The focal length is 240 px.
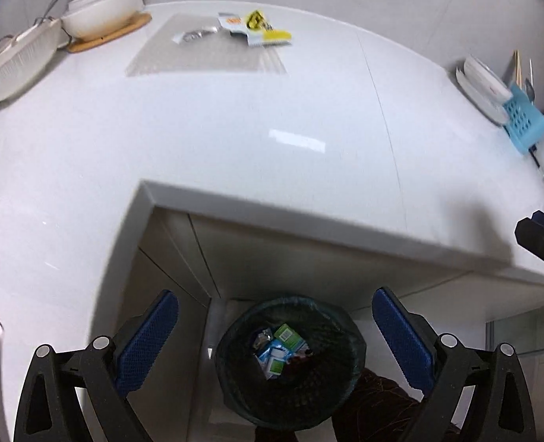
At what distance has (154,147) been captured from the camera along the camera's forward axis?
172 mm

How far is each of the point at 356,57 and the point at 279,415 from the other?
2.174 feet

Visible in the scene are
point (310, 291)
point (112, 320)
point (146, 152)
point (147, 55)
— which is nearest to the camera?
point (112, 320)

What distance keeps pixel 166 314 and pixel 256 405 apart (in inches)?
16.68

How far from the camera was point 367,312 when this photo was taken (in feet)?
2.100

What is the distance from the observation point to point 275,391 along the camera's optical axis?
19.20 inches

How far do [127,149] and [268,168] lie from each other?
0.389 feet

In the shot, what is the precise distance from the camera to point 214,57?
0.243 metres

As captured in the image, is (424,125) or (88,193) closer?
(88,193)

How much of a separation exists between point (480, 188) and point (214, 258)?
1.287 ft

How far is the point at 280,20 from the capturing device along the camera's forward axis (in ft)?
1.146

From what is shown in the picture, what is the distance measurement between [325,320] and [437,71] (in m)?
0.639

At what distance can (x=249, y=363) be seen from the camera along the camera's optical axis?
0.494 metres

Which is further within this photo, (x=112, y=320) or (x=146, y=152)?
(x=146, y=152)

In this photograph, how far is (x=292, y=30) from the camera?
328 millimetres

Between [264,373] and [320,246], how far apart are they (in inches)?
17.77

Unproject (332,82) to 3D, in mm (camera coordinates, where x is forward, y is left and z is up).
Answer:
(251, -72, 166)

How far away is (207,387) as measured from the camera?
71.1 centimetres

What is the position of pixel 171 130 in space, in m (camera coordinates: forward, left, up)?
(0.181, 0.084, 0.076)

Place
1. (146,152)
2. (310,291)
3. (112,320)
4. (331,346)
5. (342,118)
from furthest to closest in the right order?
(331,346), (310,291), (342,118), (146,152), (112,320)

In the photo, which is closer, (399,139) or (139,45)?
(399,139)

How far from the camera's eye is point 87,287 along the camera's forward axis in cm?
11.9

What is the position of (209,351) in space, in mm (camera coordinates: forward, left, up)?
(770, 228, -473)
